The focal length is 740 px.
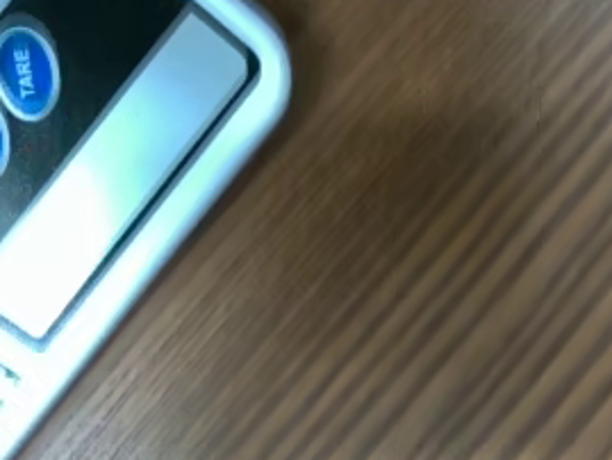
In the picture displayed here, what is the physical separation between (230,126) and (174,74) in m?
0.01

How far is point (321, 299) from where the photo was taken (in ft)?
0.52

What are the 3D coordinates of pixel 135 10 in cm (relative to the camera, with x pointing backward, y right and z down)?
(-13.8, -3.0, -3.9)

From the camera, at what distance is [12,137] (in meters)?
0.14

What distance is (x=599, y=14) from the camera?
155 mm

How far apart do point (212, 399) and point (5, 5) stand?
3.30 inches

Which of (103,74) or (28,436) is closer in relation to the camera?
(103,74)

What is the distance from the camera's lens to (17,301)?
0.463 ft

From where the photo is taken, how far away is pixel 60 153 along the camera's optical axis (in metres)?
0.14

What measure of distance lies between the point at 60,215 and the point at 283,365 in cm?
5.3

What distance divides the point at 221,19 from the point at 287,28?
2.1 centimetres

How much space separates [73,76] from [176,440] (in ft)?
0.25

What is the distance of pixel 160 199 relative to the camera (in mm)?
141

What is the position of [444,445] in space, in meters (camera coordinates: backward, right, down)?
(-0.158, 0.030, 0.047)

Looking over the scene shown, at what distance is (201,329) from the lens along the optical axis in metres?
0.16

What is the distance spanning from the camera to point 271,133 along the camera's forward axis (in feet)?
0.51

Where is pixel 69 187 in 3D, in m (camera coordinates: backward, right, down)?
(-0.140, -0.042, -0.007)

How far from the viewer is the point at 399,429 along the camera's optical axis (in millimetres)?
158

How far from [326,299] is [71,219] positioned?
0.05 m

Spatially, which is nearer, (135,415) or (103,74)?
(103,74)
